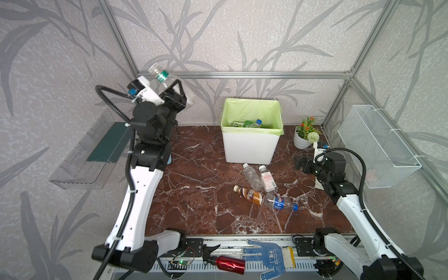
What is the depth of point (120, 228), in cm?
36.8
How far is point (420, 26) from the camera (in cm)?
63.8
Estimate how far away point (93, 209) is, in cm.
69.6
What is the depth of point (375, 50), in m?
0.842
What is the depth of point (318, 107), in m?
1.184
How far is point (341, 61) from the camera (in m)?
0.940
